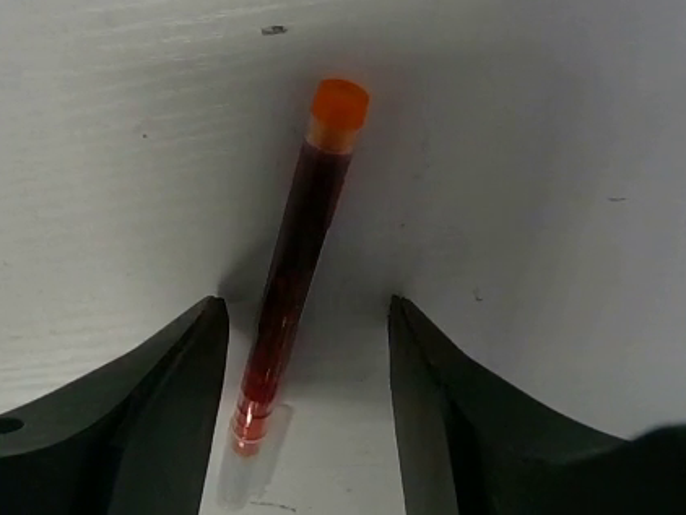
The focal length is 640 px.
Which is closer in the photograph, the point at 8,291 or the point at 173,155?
the point at 173,155

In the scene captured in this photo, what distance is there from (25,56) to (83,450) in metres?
0.081

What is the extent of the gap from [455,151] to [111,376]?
73mm

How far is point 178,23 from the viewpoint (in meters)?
0.108

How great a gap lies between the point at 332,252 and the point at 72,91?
6.1 cm

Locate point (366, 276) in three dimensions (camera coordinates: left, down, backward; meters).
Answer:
(-0.005, 0.004, -0.143)

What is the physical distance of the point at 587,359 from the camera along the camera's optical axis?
0.516 feet

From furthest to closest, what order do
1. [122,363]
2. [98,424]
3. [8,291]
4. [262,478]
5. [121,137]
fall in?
1. [262,478]
2. [8,291]
3. [121,137]
4. [122,363]
5. [98,424]

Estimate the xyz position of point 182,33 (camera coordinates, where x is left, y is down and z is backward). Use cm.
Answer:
(2.8, -3.9, -10.9)

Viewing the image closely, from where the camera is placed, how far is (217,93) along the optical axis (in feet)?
0.380

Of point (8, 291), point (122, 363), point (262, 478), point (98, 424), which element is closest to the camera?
point (98, 424)

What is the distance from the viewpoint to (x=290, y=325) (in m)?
0.149

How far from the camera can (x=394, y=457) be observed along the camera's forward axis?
19.0cm

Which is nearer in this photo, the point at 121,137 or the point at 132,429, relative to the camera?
the point at 132,429

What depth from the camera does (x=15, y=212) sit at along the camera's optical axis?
0.137 meters

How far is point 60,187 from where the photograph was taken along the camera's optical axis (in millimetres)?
132

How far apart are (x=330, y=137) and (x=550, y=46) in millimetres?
41

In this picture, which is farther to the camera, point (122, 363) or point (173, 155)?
point (173, 155)

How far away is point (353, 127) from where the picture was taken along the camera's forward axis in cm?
11.3

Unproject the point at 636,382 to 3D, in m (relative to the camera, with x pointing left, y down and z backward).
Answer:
(-0.074, 0.032, -0.162)

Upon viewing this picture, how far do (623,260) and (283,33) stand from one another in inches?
3.35

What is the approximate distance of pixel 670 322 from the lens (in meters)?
0.148

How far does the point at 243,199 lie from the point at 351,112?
3.3cm
